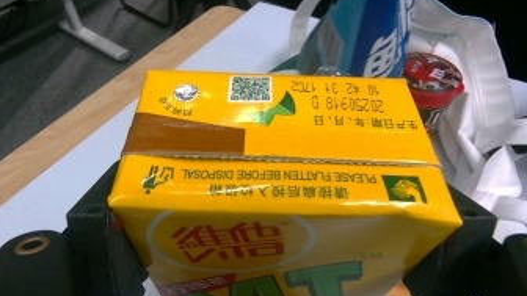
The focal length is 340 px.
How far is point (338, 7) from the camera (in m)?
0.18
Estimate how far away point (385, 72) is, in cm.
22.6
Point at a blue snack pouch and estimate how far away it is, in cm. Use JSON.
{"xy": [355, 43], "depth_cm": 17.2}
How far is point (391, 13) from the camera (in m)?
0.19
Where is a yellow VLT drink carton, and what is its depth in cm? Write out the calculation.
Pixel: (281, 204)
Opposite edges: (108, 202), (456, 213)
Span in pixels = √((456 - 108)² + (213 - 202)²) = 348 px
Actual span ≈ 6.7 cm
Distance from the camera = focal length · actual span / span in pixels = 340 · 6.7 / 348 = 6.5 cm
